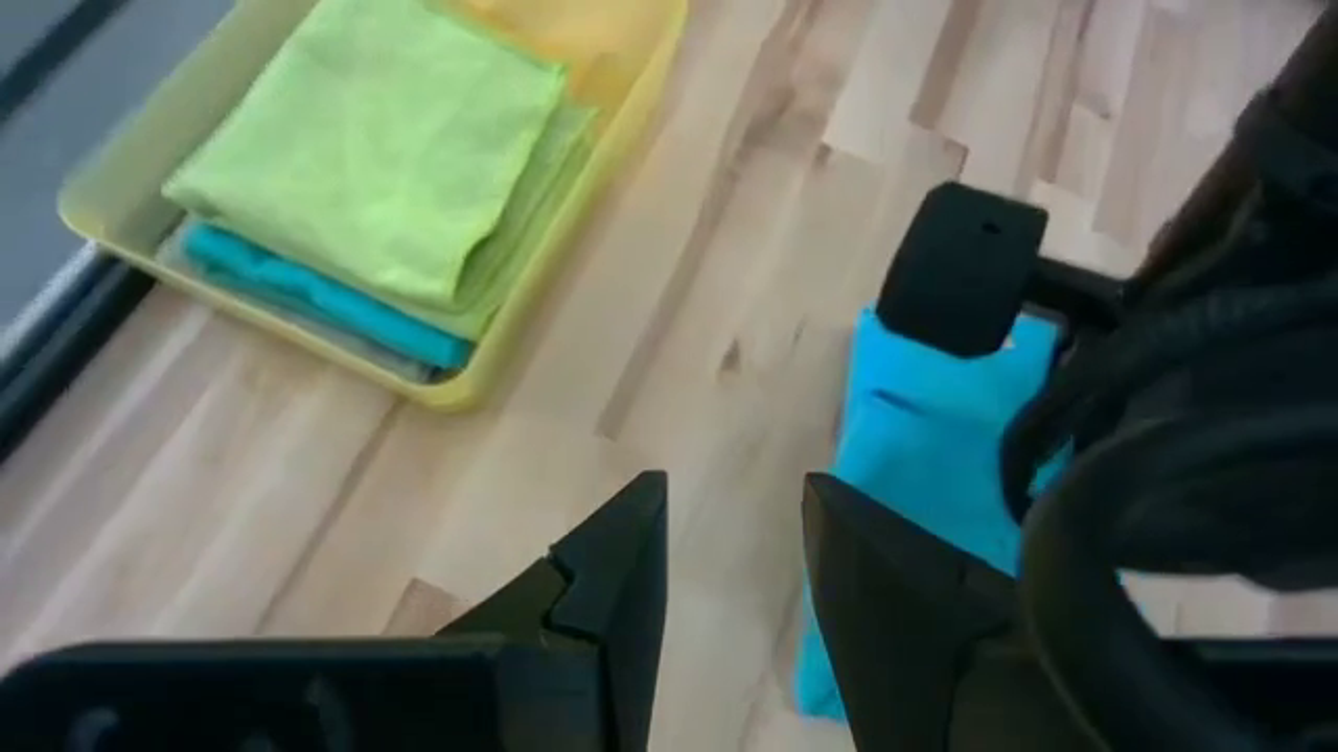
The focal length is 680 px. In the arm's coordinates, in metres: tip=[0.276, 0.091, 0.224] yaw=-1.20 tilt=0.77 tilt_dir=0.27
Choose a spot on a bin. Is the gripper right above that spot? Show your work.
Bin: at (124, 209)
Going straight down, the gripper lands at: (649, 619)
Error right in the picture: about -0.236 m
Error up in the picture: about 0.160 m
Picture right, in the arm's axes = (cos(yaw), sin(yaw)) = (cos(-1.20), sin(-1.20)) = (0.362, -0.932)
Picture up, in the arm's axes = (-sin(yaw), cos(yaw)) = (0.932, 0.362)
Move = error right * picture right + error up * picture up = -0.236 * (0.362, -0.932) + 0.160 * (0.932, 0.362) = (0.064, 0.278) m
Target = tip + move = (0.276, 0.091) + (0.064, 0.278) = (0.340, 0.369) m
Distance to move = sqrt(0.064^2 + 0.278^2) = 0.285 m
Lined up (within 0.02 m)? 0.285 >= 0.02, so no
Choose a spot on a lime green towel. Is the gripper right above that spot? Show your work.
Lime green towel: at (377, 145)
Going straight down, the gripper lands at: (649, 619)
Error right in the picture: about -0.137 m
Error up in the picture: about 0.203 m
Picture right, in the arm's axes = (cos(yaw), sin(yaw)) = (cos(-1.20), sin(-1.20)) = (0.362, -0.932)
Picture up, in the arm's axes = (-sin(yaw), cos(yaw)) = (0.932, 0.362)
Move = error right * picture right + error up * picture up = -0.137 * (0.362, -0.932) + 0.203 * (0.932, 0.362) = (0.140, 0.201) m
Target = tip + move = (0.276, 0.091) + (0.140, 0.201) = (0.416, 0.292) m
Distance to move = sqrt(0.140^2 + 0.201^2) = 0.245 m
Lined up (within 0.02 m)? 0.245 >= 0.02, so no
